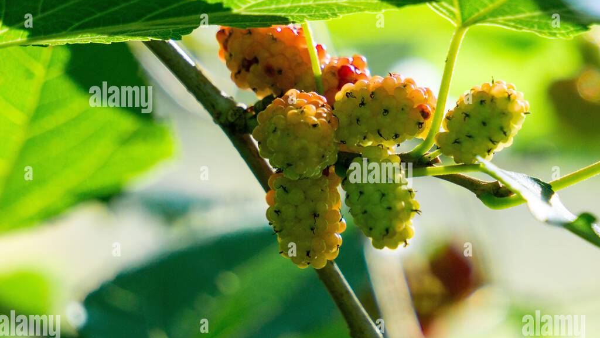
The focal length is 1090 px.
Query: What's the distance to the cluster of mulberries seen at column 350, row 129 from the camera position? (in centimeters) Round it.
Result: 18 cm
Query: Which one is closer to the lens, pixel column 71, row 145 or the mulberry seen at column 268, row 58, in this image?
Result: The mulberry seen at column 268, row 58
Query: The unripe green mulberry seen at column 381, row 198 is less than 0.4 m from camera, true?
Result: Yes
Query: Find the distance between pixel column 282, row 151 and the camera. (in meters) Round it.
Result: 0.17 m
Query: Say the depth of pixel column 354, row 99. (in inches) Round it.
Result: 7 in
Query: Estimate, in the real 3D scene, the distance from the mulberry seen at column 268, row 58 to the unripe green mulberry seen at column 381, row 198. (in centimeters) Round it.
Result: 4 cm
